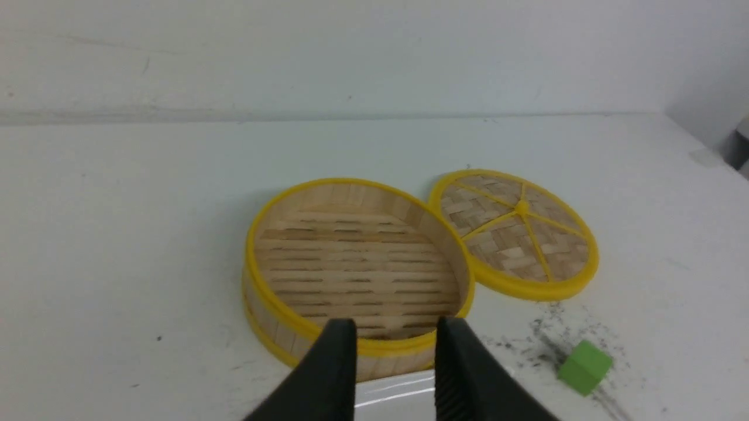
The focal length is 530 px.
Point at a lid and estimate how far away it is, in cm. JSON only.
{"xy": [529, 240], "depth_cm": 63.5}
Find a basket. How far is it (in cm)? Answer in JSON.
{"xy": [357, 256], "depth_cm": 55.9}
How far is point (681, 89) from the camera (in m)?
1.04
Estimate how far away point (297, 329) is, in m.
0.44
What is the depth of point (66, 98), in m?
0.63
